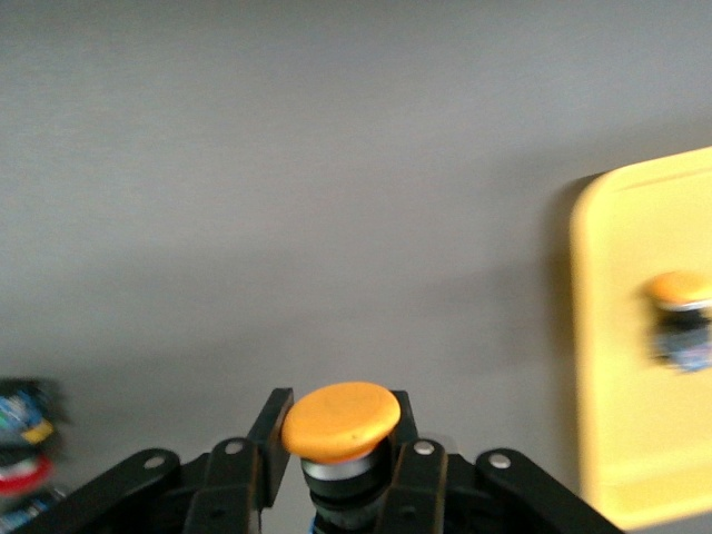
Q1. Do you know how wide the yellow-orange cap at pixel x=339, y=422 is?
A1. 3.9 centimetres.

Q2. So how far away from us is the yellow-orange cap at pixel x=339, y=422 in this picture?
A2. 13.6 centimetres.

